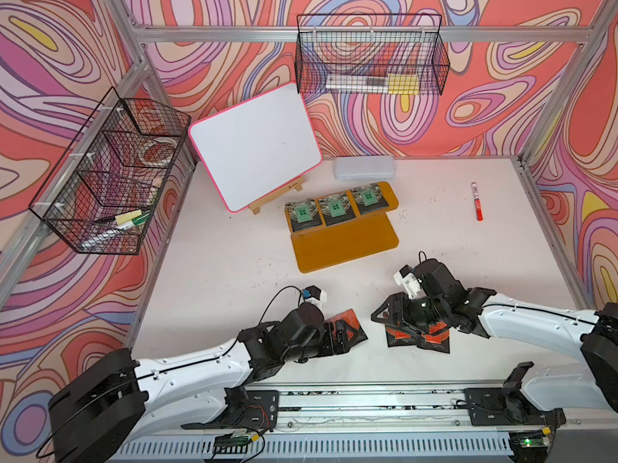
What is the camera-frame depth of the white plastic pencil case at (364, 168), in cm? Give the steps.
Edges: (333, 168), (395, 168)
Real size ≈ 21.1 cm
Size in the image = 395 - 333 = 62 px
Focal length ≈ 350 px
Depth = focal length × real size / size in the image = 350 × 21.1 / 62 = 119.1 cm
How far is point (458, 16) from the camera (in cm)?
90.3
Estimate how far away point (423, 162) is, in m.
1.20
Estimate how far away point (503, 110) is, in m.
1.12
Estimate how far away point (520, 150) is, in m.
1.25
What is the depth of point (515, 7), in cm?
89.0
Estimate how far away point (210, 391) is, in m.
0.55
